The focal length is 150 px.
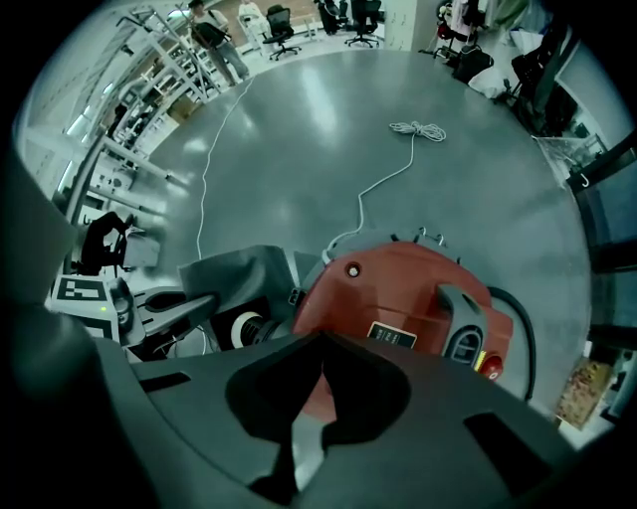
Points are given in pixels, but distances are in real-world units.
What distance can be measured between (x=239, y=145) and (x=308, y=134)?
0.44 m

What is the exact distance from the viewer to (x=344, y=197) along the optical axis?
567 mm

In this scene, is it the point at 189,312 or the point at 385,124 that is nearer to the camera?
the point at 189,312

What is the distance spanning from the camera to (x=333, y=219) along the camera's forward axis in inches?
22.15

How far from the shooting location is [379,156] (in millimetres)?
566

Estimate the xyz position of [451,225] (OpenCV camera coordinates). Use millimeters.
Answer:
(508, -127, 481)

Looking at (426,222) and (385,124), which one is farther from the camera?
(385,124)

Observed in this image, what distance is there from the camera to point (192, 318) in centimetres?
14.0

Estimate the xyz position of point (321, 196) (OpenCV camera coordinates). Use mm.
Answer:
(-2, -247, 583)

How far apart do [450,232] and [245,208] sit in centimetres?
88.4

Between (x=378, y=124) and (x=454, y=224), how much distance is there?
0.60 meters

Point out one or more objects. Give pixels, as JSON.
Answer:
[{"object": "red lid", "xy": [399, 294]}]

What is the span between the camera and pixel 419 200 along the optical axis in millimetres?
515

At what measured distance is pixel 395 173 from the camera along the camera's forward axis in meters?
0.54

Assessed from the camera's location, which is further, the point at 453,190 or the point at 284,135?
the point at 284,135

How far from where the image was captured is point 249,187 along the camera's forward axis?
0.66 m

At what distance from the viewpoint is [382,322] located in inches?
4.30

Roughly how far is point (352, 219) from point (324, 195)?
0.15 meters
